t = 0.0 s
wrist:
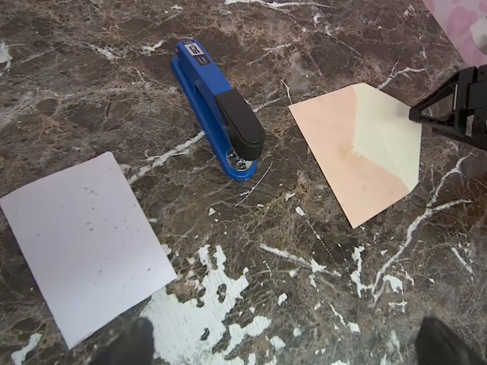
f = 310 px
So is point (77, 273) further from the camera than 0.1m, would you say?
Yep
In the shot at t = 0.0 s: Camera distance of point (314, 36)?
0.436m
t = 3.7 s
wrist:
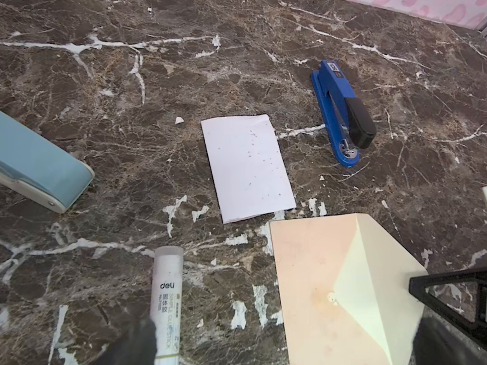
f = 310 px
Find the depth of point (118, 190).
0.328m
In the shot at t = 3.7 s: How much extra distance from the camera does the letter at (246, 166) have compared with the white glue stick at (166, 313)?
0.089m
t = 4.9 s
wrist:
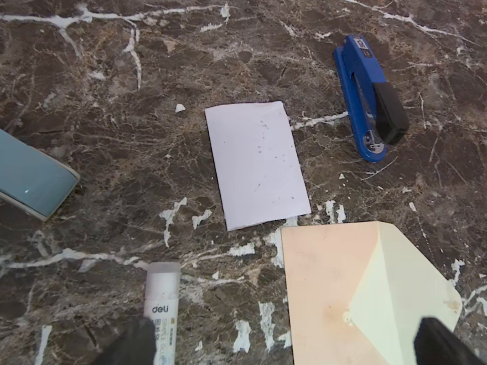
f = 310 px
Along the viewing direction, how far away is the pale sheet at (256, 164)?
0.313m
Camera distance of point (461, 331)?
0.312m
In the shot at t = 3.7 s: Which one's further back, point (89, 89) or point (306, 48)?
Point (306, 48)
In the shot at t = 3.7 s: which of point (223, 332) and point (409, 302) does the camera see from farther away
Point (409, 302)
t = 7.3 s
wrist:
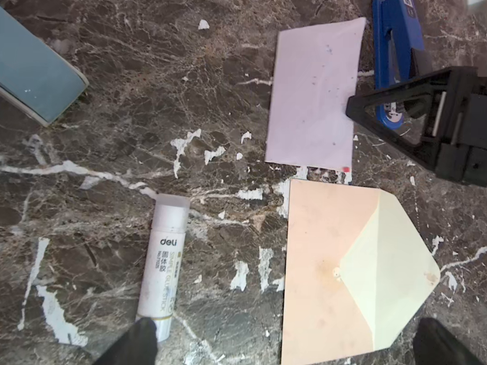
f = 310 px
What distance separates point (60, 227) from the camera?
0.239m
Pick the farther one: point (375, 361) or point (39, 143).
Point (375, 361)
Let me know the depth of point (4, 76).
0.189m
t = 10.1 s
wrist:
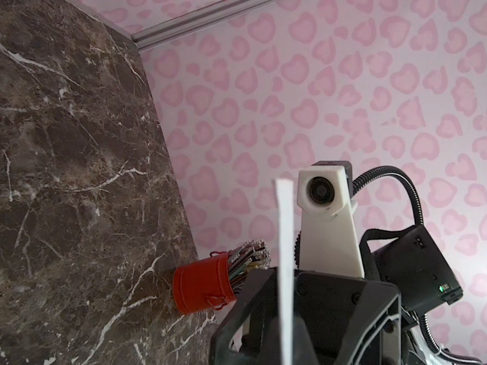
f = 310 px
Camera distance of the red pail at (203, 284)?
0.615m
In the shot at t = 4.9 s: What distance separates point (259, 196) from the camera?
0.305m
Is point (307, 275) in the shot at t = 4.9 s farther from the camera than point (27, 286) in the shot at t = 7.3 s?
Yep
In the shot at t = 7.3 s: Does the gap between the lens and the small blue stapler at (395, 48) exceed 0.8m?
Nope
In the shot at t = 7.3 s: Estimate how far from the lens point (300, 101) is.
0.262m
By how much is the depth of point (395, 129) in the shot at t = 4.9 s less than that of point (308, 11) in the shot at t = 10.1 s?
0.431m
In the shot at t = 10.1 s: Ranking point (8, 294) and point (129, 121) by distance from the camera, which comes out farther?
Point (129, 121)
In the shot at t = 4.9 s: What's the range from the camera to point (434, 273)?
0.325m
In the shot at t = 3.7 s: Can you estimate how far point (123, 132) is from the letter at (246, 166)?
0.138m
